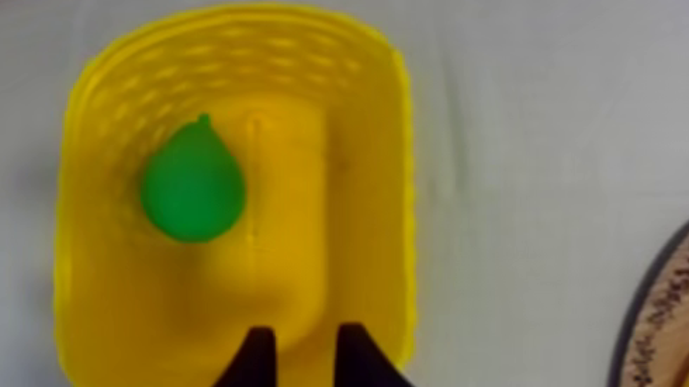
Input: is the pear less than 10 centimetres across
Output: Yes
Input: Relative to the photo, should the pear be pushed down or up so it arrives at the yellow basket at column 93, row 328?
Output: Down
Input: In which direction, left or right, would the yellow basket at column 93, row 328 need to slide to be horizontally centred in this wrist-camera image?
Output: Right
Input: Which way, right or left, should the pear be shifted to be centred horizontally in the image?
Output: Right
